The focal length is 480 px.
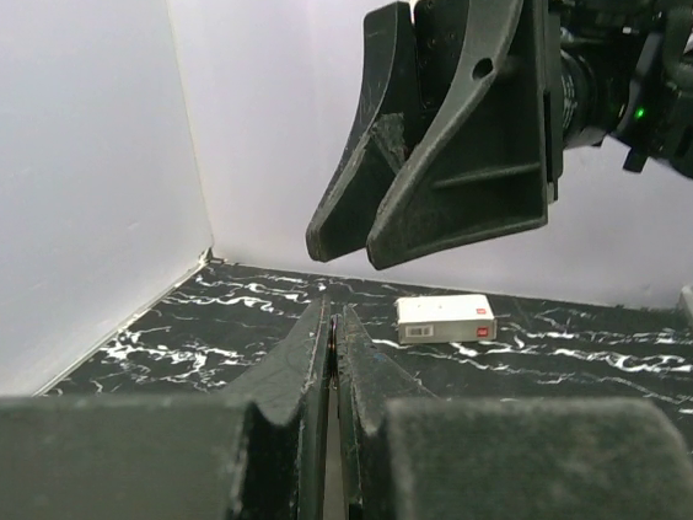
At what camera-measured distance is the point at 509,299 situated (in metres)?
0.665

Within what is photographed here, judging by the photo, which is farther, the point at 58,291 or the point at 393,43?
the point at 58,291

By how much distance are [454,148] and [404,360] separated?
1.367ft

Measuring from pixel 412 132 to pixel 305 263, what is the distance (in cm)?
62.7

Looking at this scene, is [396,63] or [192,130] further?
[192,130]

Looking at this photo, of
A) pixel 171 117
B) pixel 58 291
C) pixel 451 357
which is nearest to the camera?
pixel 451 357

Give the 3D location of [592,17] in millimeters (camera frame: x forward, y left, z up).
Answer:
(234, -120, 118)

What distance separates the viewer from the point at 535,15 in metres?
0.176

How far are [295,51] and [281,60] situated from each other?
0.027 m

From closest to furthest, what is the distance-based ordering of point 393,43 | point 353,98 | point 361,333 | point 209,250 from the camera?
1. point 361,333
2. point 393,43
3. point 353,98
4. point 209,250

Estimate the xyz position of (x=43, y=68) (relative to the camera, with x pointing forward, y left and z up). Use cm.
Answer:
(55.8, 35.9, 22.7)

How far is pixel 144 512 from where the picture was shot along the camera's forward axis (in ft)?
0.095

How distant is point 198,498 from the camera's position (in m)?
0.030

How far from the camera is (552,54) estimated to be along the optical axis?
191 millimetres

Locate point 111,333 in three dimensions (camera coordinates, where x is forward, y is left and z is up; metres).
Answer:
(0.657, 0.325, -0.102)

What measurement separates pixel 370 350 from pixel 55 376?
2.006 ft

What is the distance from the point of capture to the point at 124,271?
0.708 m

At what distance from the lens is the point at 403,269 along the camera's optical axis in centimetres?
76.4

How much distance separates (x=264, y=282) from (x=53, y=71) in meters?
0.394

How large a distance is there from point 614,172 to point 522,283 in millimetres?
197

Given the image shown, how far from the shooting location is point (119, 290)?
700 mm

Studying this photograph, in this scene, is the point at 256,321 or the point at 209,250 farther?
the point at 209,250

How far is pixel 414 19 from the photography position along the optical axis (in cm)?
21.8
